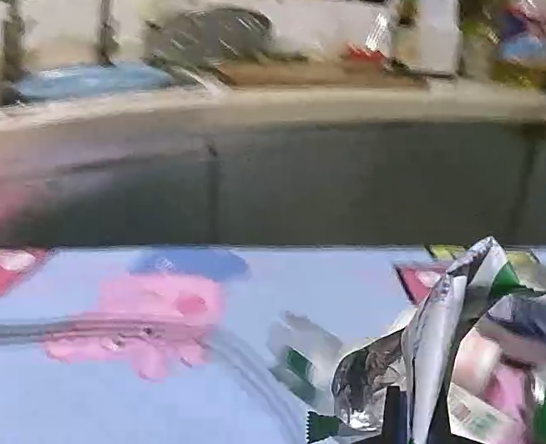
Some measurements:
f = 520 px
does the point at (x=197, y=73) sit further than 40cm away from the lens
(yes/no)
yes
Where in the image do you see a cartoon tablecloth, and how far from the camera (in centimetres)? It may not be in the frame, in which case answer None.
(x=86, y=415), 36cm
